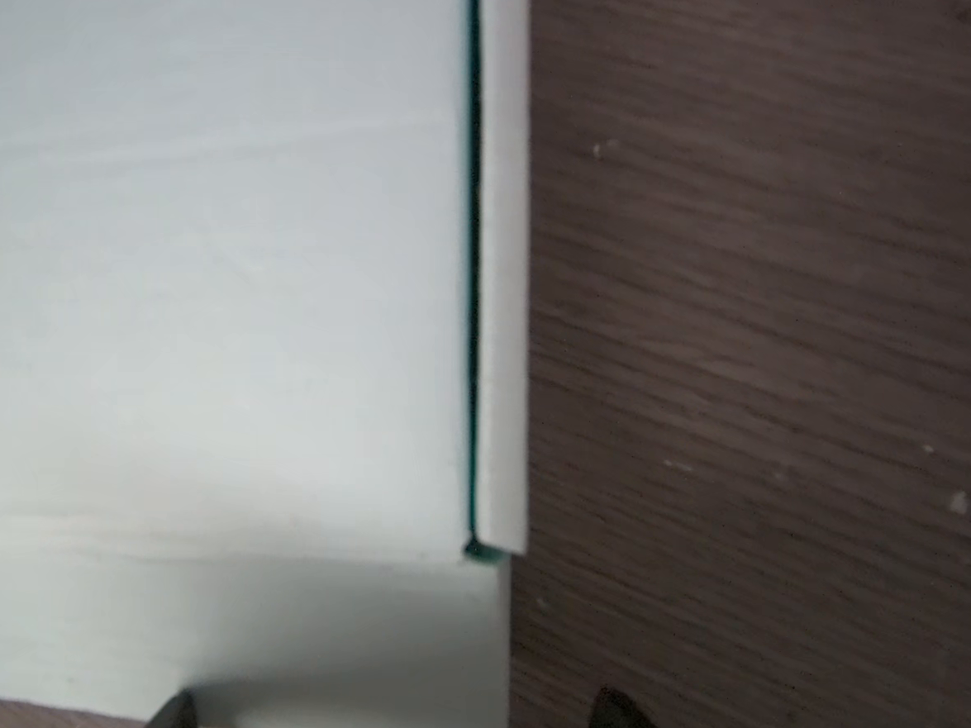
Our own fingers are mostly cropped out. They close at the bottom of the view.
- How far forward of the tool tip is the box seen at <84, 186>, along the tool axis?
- 0.5 inches
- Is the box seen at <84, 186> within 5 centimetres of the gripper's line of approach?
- no
